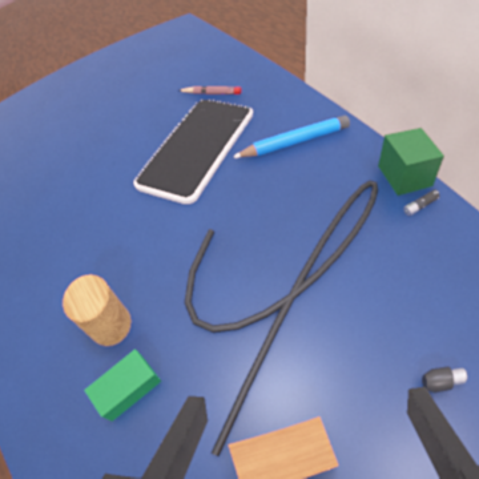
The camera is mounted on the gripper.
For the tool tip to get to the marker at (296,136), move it 1 cm to the left, 16 cm up and 29 cm forward.
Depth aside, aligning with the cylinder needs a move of 15 cm to the left and 1 cm up.
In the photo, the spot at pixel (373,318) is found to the right of the gripper.
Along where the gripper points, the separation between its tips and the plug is 11 cm.
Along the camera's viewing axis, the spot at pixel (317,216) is 39 cm out.
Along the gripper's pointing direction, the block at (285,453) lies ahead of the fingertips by 7 cm.
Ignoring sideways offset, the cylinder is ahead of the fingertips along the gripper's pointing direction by 11 cm.
